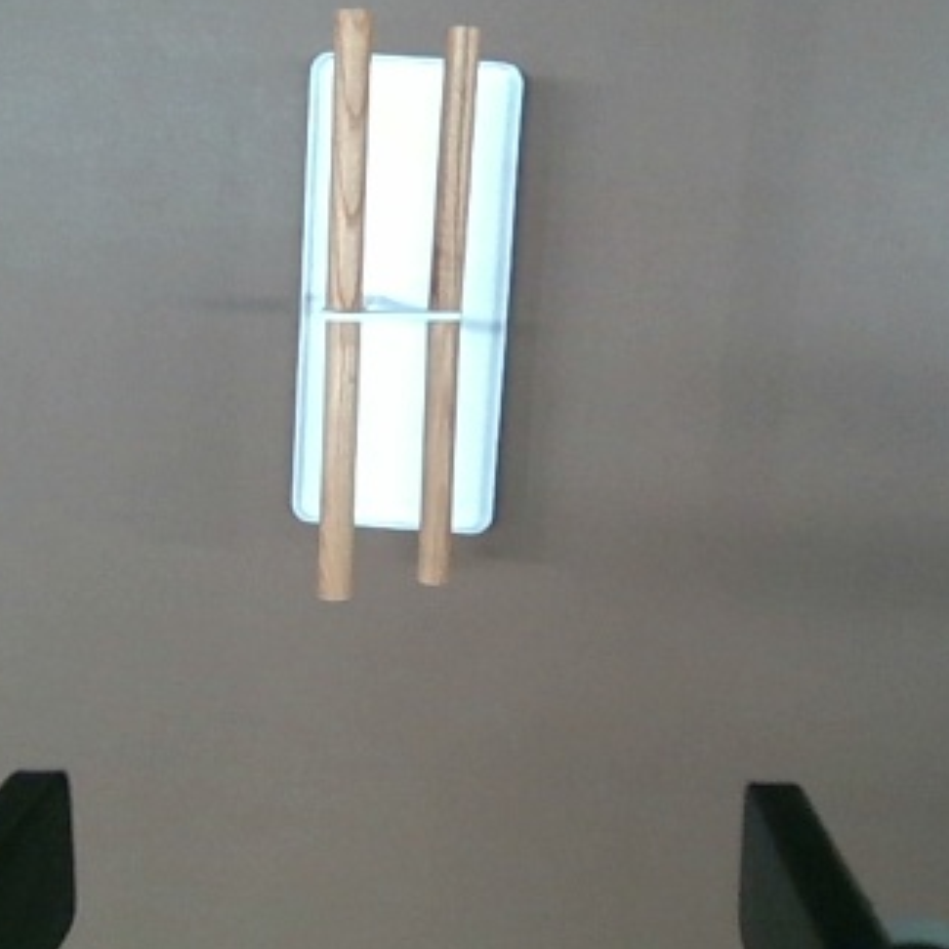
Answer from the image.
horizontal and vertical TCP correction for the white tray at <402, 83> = Left 2.8 cm / up 18.8 cm.
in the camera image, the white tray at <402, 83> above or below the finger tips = Above.
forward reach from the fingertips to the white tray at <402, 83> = 40.1 cm.
